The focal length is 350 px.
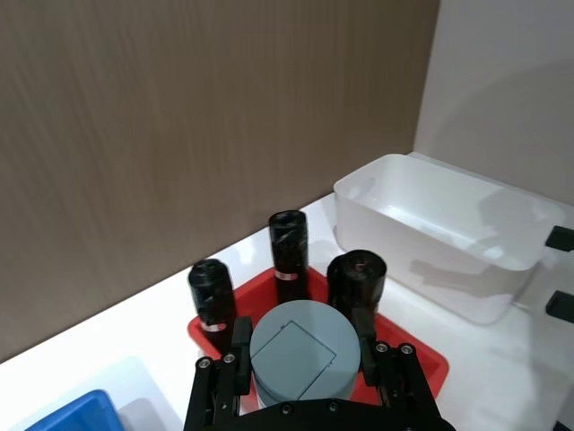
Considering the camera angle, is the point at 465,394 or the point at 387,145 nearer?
the point at 465,394

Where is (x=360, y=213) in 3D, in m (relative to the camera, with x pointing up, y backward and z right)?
(-0.004, -0.541, 0.109)

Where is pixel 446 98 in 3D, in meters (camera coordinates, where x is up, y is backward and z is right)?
(0.262, -0.822, 0.369)

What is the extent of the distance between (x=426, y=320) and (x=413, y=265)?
7.7 centimetres

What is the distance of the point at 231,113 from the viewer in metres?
0.530

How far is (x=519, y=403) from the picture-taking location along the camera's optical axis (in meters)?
0.392

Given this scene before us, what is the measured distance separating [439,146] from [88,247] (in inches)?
31.12

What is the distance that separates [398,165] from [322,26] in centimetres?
28.2

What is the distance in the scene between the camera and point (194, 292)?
0.352m

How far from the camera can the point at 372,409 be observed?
133 millimetres

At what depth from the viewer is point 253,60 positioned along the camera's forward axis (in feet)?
1.694

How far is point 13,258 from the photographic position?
411mm

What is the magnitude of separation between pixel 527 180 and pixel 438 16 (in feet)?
1.332

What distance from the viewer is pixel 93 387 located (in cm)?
42.4

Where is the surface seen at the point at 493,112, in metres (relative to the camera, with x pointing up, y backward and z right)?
(0.210, -0.753, 0.441)

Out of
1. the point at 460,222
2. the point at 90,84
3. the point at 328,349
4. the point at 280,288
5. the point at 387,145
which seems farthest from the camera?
the point at 387,145

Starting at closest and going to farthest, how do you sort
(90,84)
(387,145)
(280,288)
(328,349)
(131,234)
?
(328,349)
(90,84)
(280,288)
(131,234)
(387,145)

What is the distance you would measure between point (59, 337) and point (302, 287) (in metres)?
0.345

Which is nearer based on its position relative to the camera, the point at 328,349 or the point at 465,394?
the point at 328,349

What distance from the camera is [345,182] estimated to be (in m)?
0.596

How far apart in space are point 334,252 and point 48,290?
42.4 cm

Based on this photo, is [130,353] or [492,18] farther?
[492,18]

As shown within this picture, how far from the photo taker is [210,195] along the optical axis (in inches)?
22.30
